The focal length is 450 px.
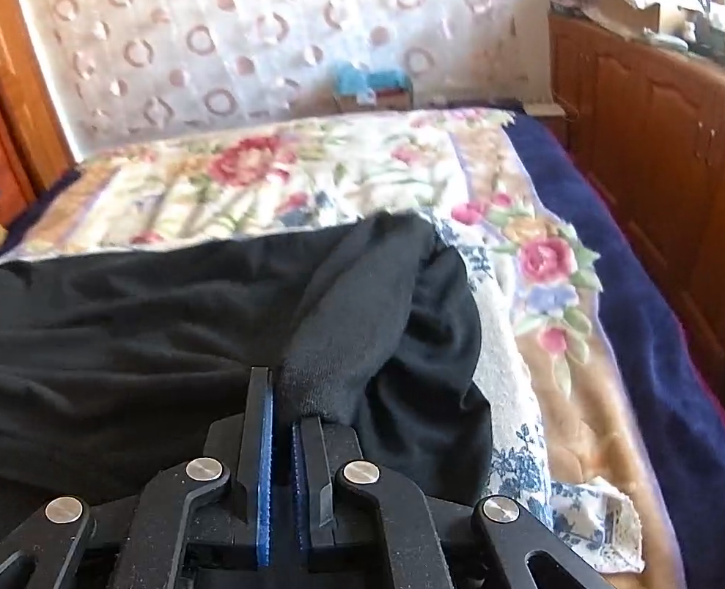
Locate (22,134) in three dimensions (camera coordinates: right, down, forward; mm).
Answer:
(-1053, -504, 1062)

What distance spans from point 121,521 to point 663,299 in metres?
0.78

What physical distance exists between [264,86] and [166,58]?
487 millimetres

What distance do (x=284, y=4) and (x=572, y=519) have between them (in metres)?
1.99

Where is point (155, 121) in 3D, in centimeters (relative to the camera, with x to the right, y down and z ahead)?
(-99.4, -85.2, 194.0)

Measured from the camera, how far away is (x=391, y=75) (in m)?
1.77

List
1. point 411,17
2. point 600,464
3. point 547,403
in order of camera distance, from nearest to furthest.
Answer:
1. point 600,464
2. point 547,403
3. point 411,17

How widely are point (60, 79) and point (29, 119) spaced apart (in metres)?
0.29

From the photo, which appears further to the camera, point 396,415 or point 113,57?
point 113,57

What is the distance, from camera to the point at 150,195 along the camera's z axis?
1.06m

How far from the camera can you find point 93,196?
1.04 metres

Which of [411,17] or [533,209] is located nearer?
[533,209]

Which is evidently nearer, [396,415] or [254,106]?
[396,415]

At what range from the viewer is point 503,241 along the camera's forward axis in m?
0.78

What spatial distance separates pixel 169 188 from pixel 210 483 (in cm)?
115.8

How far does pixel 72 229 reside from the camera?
2.987 ft

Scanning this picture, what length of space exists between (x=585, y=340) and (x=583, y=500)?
0.854 feet

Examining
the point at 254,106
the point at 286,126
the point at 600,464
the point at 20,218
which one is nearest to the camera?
the point at 600,464

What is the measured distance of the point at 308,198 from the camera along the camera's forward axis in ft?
3.17

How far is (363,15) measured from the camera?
168.1 centimetres

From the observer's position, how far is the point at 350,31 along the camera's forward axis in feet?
5.66

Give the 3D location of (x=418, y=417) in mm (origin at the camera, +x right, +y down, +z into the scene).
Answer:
(29, 60, 214)

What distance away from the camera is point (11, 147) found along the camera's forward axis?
103.1 centimetres
